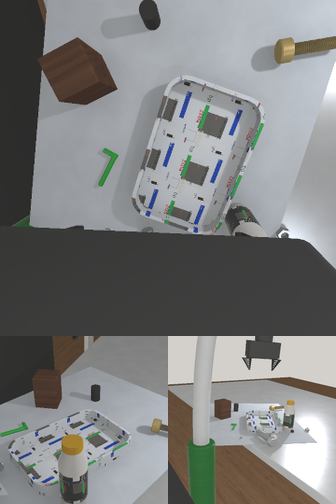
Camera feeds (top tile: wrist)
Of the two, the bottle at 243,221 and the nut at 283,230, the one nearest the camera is the bottle.
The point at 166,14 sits 32.8 centimetres from the camera.
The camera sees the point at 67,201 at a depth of 40.0 centimetres.
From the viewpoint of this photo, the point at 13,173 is 68.0 centimetres away.
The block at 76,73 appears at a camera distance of 27.7 centimetres.
